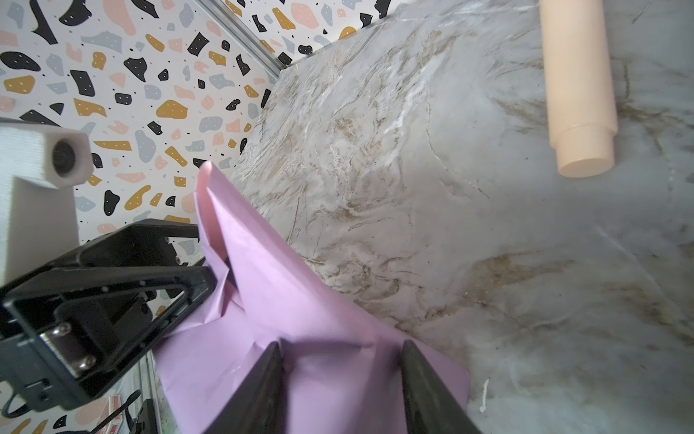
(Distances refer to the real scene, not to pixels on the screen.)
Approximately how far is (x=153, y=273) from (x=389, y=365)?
0.13m

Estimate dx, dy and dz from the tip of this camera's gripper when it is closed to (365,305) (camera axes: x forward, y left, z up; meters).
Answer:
(0.135, -0.023, -0.030)

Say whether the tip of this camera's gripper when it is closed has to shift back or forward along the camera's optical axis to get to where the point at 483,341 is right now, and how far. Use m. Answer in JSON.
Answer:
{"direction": "forward", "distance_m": 0.068}

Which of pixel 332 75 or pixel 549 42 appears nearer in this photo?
pixel 549 42

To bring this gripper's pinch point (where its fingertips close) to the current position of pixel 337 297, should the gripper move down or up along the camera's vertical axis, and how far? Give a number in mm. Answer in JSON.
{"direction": "up", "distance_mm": 23}

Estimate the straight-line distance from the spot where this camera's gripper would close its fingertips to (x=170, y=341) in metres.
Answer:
0.11

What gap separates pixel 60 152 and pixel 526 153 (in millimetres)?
312

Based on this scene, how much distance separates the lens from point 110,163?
0.52 meters

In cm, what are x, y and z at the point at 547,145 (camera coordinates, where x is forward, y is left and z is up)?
(18.0, -15.2, 4.8)

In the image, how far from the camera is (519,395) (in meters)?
0.14

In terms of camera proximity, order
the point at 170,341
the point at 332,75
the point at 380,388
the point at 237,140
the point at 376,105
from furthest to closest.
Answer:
the point at 237,140 → the point at 332,75 → the point at 376,105 → the point at 170,341 → the point at 380,388

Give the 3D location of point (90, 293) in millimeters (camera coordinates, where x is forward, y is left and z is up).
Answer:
(123, 127, -37)

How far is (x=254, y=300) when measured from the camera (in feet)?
0.31

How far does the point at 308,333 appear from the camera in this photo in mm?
85

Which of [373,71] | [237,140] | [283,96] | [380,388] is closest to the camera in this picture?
[380,388]

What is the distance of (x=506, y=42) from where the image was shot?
23.5cm

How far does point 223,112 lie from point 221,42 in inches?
6.19

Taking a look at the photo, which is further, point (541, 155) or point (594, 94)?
point (541, 155)

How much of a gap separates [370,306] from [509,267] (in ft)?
0.38

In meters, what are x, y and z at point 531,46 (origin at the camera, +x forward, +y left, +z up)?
(0.217, -0.170, 0.141)

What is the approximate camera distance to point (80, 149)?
6.16 inches

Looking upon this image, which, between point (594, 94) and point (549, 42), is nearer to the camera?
point (594, 94)

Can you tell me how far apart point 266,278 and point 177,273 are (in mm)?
80

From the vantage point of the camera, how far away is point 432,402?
65mm

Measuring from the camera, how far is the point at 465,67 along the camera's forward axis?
0.842ft

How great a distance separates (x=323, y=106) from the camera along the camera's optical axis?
42.9cm

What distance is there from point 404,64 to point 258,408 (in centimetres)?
36.7
